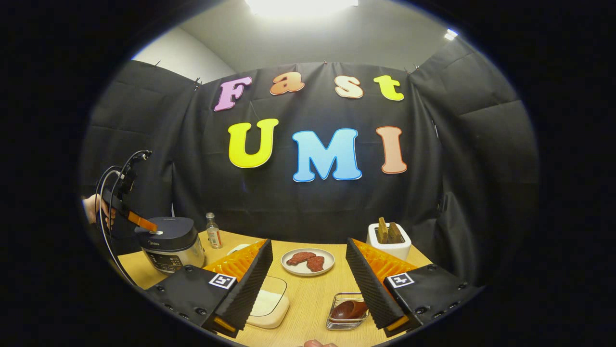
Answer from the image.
what depth is the small bottle seen at (x=212, y=235) at
I need it in metres. 0.543
Determine whether the spot at (x=319, y=294) is positioned farther from the camera than the toaster seen at (x=389, y=241). no
Compute the depth of the spot at (x=318, y=153) in camera coordinates. I need it in metres. 0.790
Taking depth into account, what's the distance between the toaster seen at (x=389, y=241) and the small bottle seen at (x=212, y=235) (metres)? 0.696
camera to the spot at (x=322, y=216) distance pls
I need it in metres. 0.770
How far back from the lens is the spot at (x=251, y=166) (metres)? 0.782
